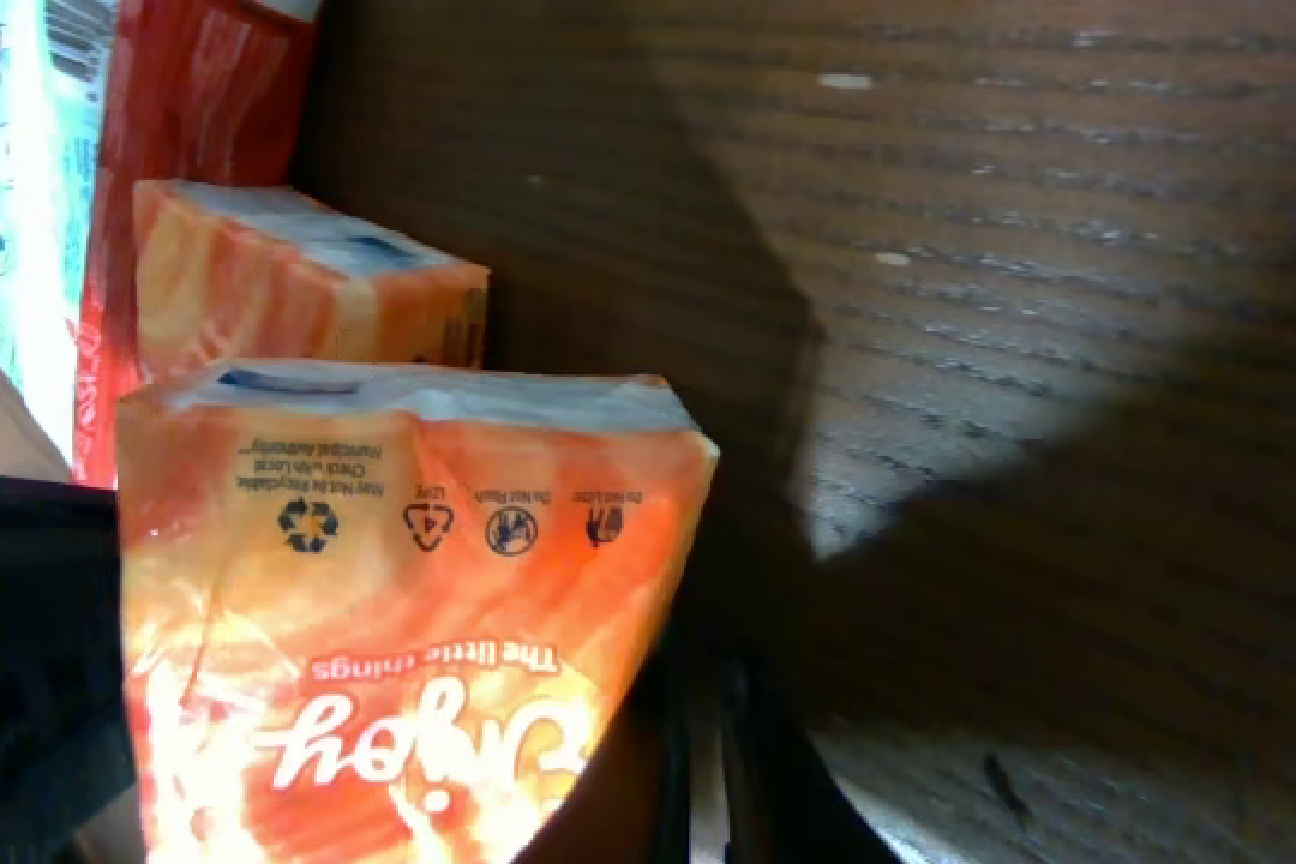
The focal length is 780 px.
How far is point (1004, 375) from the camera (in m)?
0.073
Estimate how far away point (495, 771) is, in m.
0.076
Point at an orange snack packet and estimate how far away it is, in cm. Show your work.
Pixel: (411, 526)
Opposite edges: (123, 612), (666, 612)
Apparent size = 666 - 123 = 543 px
Actual size ≈ 4.9 cm
Distance from the camera = focal length · actual size / apparent size = 780 · 4.9 / 543 = 7.0 cm
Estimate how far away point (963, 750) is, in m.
0.082
